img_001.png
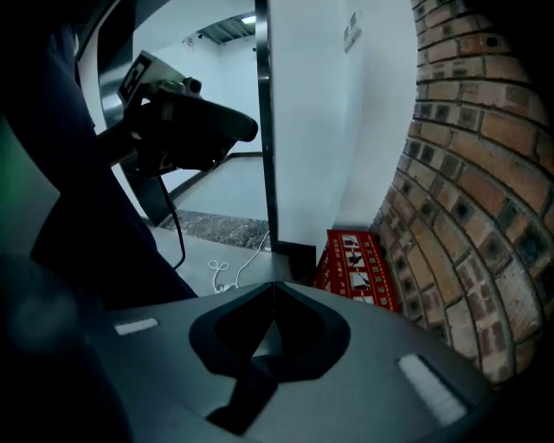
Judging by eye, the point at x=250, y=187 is 2.06 meters from the camera.
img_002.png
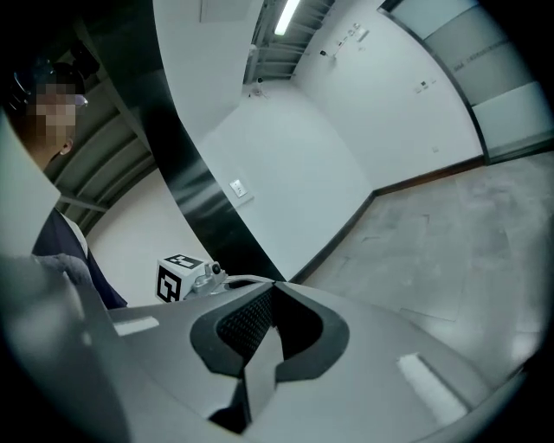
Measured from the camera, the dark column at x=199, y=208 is 1.08 meters away.
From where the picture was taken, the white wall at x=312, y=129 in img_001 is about 0.49 meters away.
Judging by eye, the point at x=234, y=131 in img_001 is 0.11 meters from the camera.
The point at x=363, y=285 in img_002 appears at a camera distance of 0.97 meters.
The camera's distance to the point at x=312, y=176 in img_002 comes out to 1.88 meters.
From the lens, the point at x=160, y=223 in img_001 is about 1.44 meters away.
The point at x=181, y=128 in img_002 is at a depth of 1.08 meters.
